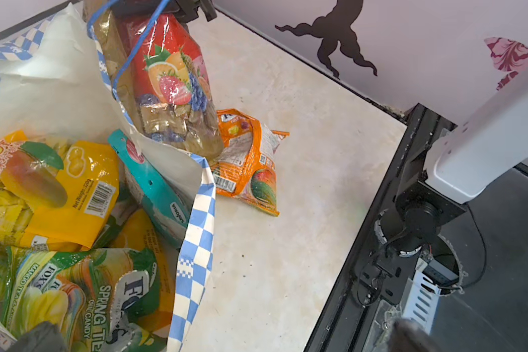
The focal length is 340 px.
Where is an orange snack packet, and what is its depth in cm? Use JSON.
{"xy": [243, 168], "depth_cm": 46.4}
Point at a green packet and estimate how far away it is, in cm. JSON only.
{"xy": [92, 290], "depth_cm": 33.1}
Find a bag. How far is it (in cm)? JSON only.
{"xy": [39, 80], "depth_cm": 35.2}
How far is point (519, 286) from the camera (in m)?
0.505
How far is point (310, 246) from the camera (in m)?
0.495
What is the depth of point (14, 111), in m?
0.370
